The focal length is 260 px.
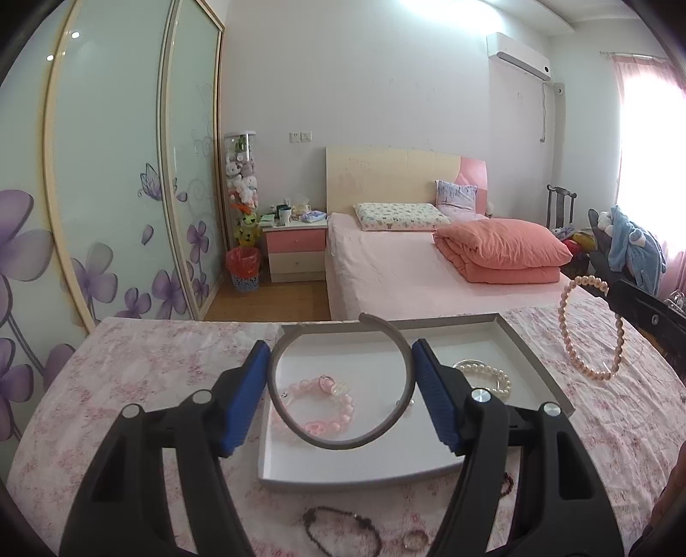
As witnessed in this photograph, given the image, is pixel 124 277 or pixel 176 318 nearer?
pixel 124 277

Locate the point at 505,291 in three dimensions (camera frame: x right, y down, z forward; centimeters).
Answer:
(77.1, 5.8, 107.4)

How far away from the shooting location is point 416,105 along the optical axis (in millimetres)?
1809

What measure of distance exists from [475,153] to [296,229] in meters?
1.785

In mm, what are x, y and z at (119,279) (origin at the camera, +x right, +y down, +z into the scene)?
(-899, -2, 781)

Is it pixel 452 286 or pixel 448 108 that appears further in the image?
pixel 448 108

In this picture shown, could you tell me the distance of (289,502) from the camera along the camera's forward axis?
6.22 inches

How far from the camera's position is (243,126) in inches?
68.77

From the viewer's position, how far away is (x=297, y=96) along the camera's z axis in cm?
169.2

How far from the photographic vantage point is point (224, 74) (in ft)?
4.916

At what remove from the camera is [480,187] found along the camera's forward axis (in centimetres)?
207.4

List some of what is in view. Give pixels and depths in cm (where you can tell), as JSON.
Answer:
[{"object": "white pearl bracelet", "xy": [489, 377]}, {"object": "grey open bangle", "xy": [339, 446]}, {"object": "dark bead bracelet", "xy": [343, 529]}, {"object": "pink bead bracelet", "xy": [326, 411]}, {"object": "small ring", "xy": [415, 538]}, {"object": "white tray", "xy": [356, 465], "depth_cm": 19.4}]

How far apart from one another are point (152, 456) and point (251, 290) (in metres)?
1.947

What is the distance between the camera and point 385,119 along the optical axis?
6.073 feet

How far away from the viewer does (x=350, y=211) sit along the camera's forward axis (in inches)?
82.22

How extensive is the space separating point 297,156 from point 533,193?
2510mm

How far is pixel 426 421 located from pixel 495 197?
2.667 m
